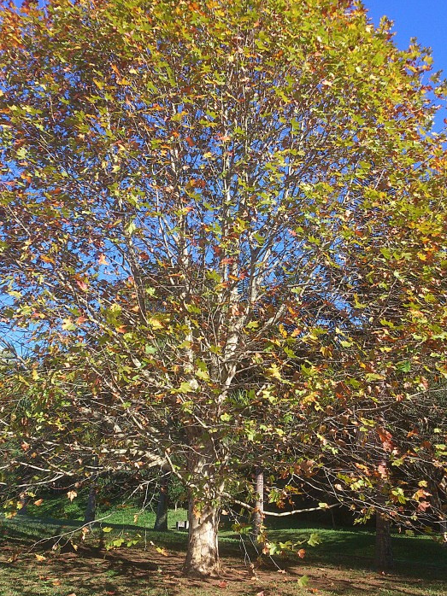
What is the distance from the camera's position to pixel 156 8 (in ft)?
24.3

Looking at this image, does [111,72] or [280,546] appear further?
[111,72]

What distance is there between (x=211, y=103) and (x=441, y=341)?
4917mm

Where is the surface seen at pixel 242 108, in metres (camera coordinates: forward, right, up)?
(7.97, 0.30, 3.02)

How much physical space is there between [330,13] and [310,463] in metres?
6.80

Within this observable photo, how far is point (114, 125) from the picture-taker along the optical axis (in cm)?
795

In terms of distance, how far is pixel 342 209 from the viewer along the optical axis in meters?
7.08

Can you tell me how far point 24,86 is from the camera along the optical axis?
8276 millimetres

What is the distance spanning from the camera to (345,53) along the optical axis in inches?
293

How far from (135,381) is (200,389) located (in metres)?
0.81

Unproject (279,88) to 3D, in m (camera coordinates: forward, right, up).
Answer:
(7.48, 0.84, 3.14)

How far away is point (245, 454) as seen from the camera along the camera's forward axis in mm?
7258

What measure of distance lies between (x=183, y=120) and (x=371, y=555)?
1202cm

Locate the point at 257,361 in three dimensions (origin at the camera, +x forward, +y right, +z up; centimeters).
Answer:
(644, 43, -79)

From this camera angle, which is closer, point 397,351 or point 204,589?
point 397,351

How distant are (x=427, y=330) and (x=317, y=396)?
158 centimetres

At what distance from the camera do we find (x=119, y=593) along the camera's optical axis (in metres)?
7.62

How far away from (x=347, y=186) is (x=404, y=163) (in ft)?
2.89

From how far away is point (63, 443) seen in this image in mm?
7838

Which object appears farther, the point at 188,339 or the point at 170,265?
the point at 170,265

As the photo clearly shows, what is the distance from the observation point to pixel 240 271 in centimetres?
760
